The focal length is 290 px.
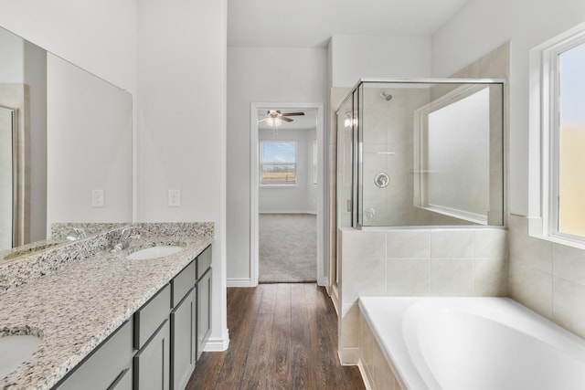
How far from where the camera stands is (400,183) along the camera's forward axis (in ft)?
7.59

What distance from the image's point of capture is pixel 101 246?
5.89 feet

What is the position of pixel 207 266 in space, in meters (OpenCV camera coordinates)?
(-0.61, 0.51, 2.10)

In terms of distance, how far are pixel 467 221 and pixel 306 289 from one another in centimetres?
186

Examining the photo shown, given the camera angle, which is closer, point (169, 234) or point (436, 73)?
point (169, 234)

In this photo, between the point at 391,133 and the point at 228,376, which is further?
the point at 391,133

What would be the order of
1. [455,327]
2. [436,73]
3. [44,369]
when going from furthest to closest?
1. [436,73]
2. [455,327]
3. [44,369]

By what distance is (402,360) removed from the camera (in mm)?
1291

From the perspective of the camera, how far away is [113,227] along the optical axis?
6.34 feet

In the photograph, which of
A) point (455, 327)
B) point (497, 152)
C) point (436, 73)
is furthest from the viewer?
point (436, 73)

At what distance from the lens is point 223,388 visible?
1804 millimetres

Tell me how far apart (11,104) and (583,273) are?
2.72 meters

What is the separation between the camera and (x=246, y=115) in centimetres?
340

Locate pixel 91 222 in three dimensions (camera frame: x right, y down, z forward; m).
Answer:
(-1.20, 0.16, 1.75)

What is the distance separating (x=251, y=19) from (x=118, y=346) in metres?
2.87

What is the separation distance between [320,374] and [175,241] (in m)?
1.31

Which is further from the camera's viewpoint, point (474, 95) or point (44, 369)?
point (474, 95)

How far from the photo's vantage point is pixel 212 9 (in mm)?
2145

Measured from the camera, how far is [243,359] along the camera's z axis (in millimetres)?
2086

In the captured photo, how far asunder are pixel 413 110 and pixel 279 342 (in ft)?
7.01

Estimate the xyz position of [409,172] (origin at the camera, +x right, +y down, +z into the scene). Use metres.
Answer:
(0.94, -0.18, 2.35)

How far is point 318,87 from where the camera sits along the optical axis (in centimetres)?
341

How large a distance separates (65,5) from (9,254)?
1275mm
